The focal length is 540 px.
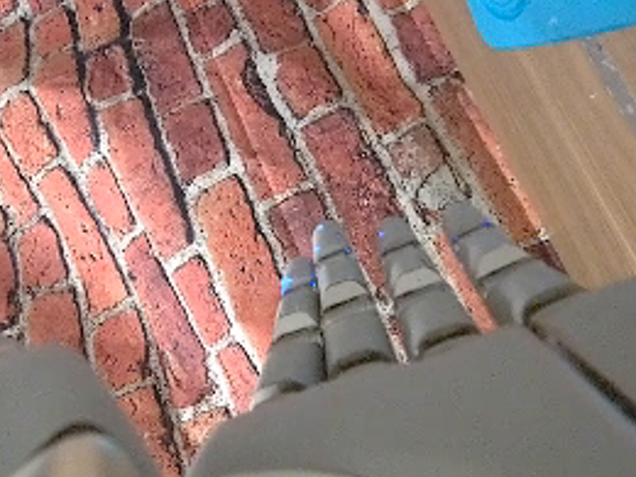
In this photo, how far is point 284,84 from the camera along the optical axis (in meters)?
0.599

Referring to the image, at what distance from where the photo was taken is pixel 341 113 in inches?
22.85

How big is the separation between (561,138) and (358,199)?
201 mm

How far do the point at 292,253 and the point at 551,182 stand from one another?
23.9 cm

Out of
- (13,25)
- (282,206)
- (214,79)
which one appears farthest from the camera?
(13,25)

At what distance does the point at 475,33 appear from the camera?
0.479m

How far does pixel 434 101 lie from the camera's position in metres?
0.584

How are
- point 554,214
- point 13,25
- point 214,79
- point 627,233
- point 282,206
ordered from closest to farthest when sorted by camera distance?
point 627,233, point 554,214, point 282,206, point 214,79, point 13,25

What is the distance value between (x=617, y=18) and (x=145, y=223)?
0.496m

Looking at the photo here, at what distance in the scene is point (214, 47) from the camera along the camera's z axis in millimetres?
632

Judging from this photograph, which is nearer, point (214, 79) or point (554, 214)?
point (554, 214)

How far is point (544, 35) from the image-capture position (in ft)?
0.775

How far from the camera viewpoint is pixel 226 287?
0.547 metres

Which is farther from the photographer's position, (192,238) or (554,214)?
(192,238)

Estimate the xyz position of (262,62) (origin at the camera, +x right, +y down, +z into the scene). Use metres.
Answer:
(-0.065, -0.184, 0.613)

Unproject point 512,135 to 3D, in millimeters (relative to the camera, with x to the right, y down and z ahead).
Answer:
(174, -86, 509)

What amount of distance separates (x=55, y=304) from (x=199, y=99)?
0.288 metres

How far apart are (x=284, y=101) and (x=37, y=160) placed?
32.3cm

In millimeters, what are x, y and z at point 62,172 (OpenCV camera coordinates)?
(-316, -75, 644)

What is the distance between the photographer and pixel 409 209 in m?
0.545

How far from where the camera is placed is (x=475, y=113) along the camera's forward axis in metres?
0.581

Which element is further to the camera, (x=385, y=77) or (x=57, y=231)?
(x=57, y=231)

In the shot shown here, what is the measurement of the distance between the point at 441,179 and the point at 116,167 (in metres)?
0.356
